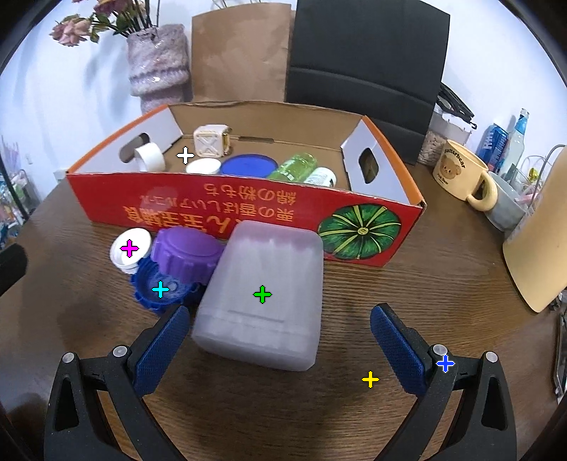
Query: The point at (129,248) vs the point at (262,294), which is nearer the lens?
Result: the point at (262,294)
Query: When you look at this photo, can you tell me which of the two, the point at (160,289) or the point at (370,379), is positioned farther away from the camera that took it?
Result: the point at (160,289)
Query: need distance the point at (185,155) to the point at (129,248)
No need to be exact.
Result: approximately 19 centimetres
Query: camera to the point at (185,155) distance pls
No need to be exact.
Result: approximately 28 centimetres
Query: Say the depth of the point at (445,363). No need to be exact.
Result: approximately 5 centimetres
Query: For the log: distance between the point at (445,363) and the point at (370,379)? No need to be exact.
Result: approximately 7 centimetres
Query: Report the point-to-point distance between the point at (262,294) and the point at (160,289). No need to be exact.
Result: approximately 9 centimetres
